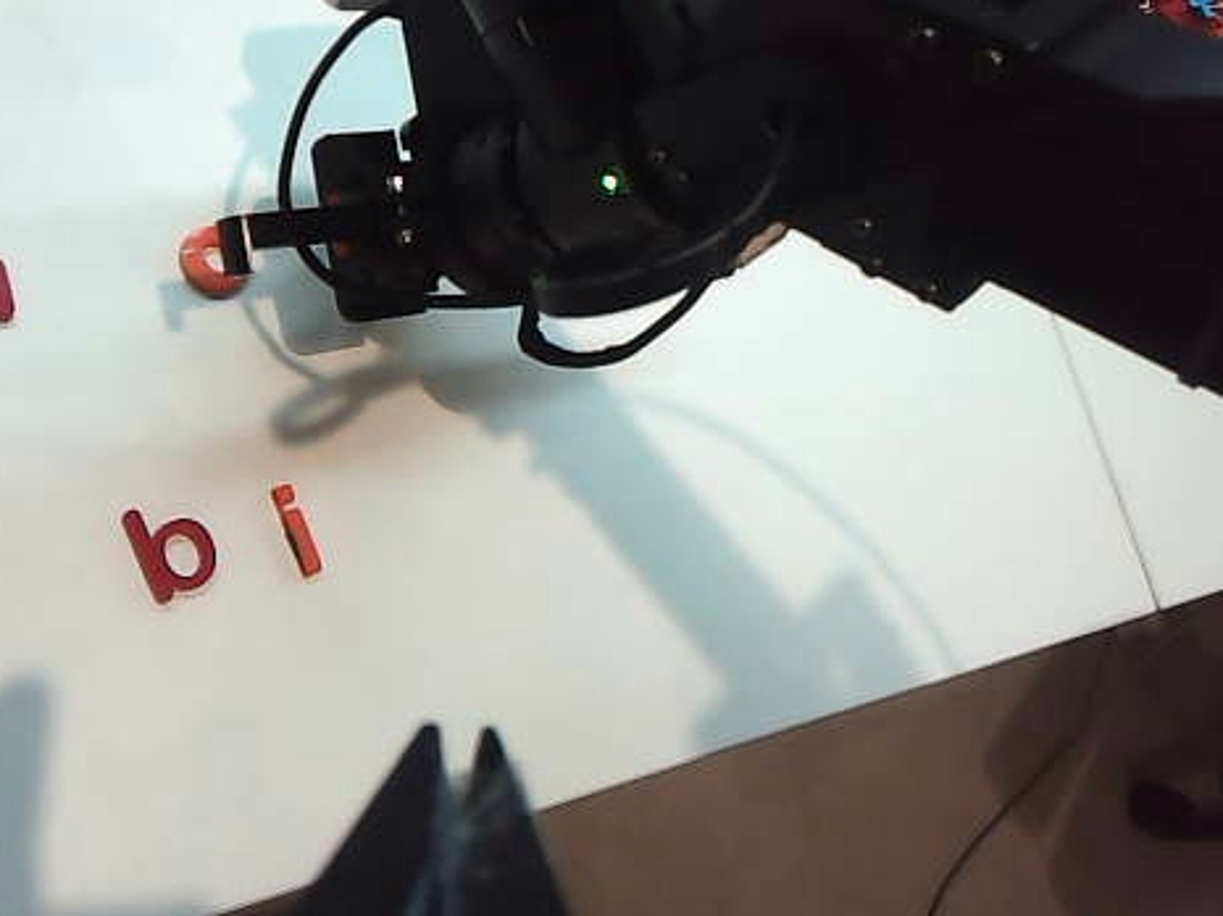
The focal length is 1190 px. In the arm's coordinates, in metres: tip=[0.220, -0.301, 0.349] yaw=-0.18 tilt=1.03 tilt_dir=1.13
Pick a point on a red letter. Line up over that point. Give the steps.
Red letter: at (167, 580)
Where the gripper would land: (87, 858)
Error right in the image: about 0.008 m
Error up in the image: about 0.082 m
Image right, in the arm's axes = (cos(yaw), sin(yaw)) = (cos(-0.18), sin(-0.18)) = (0.984, -0.179)
Image up, in the arm's axes = (-sin(yaw), cos(yaw)) = (0.179, 0.984)
Move = error right * image right + error up * image up = 0.008 * (0.984, -0.179) + 0.082 * (0.179, 0.984) = (0.023, 0.079) m
Target = tip + move = (0.220, -0.301) + (0.023, 0.079) = (0.243, -0.222) m
Distance to move = sqrt(0.023^2 + 0.079^2) = 0.082 m
Already lined up (within 0.02 m)? 0.082 >= 0.02, so no
